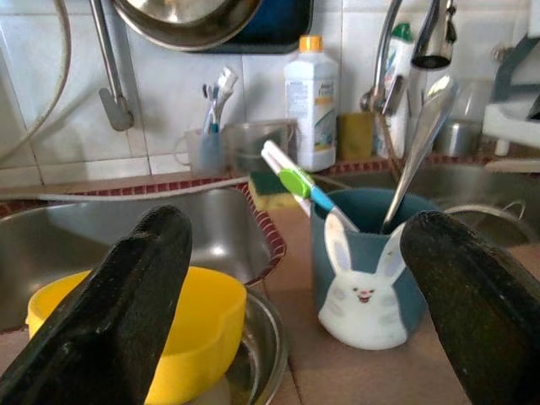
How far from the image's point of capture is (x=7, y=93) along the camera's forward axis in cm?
55.8

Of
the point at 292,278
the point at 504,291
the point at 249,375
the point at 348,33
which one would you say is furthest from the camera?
the point at 348,33

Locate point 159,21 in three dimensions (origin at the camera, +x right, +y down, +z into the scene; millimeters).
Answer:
(-170, -268, 510)

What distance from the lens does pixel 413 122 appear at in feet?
2.200

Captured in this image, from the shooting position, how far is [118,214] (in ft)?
1.904

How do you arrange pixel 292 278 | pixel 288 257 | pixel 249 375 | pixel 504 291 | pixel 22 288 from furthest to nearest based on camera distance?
pixel 22 288 → pixel 288 257 → pixel 292 278 → pixel 249 375 → pixel 504 291

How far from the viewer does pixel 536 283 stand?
66 millimetres

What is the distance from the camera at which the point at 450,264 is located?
7.8 cm

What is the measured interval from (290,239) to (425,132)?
0.649 feet

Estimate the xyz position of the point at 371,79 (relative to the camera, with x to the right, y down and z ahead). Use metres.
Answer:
(0.201, -0.240, 0.683)

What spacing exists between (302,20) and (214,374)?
1.910 feet

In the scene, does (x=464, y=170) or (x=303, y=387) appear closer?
(x=303, y=387)

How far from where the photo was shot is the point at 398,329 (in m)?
0.213

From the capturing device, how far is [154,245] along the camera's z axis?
7.6cm

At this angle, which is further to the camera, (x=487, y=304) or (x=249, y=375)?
(x=249, y=375)

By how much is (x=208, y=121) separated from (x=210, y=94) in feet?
0.169

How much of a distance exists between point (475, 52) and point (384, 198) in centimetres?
65.1

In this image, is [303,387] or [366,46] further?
[366,46]

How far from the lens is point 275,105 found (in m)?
0.662

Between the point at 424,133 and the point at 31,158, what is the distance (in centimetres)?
64.6

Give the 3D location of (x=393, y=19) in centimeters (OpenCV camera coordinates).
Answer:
(21.6, -31.8, 60.0)

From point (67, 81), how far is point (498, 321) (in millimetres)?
676

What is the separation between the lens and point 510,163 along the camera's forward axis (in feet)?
1.949
